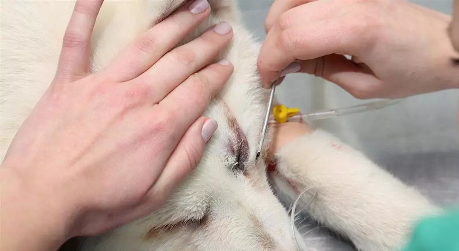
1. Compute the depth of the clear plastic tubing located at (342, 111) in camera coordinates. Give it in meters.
0.577 metres
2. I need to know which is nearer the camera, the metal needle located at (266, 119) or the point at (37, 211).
the point at (37, 211)
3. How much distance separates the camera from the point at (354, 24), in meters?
0.421 metres
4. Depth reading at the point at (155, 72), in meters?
0.399 metres
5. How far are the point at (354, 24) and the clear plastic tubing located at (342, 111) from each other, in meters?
0.167 metres
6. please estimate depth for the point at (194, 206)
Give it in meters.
0.406 metres
